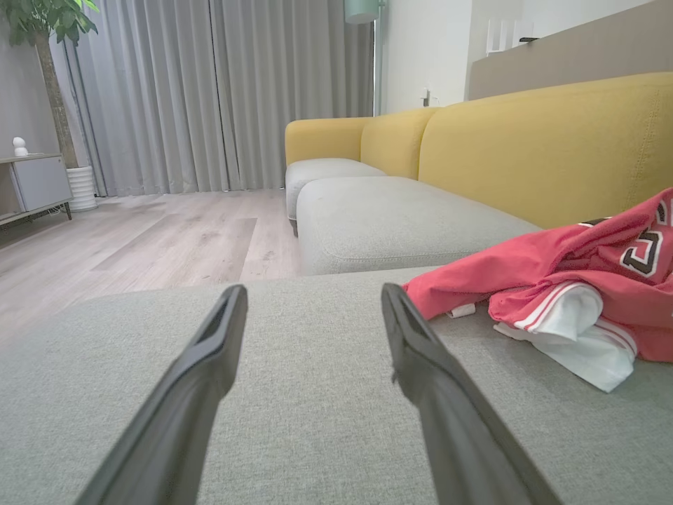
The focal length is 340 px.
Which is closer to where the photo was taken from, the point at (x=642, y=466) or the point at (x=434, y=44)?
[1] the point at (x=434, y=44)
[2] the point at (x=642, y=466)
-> [2] the point at (x=642, y=466)
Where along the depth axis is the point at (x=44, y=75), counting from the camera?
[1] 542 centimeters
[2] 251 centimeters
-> [2] 251 centimeters
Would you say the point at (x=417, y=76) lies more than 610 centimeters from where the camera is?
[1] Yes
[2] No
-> [2] No
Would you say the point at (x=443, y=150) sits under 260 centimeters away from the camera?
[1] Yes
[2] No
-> [1] Yes
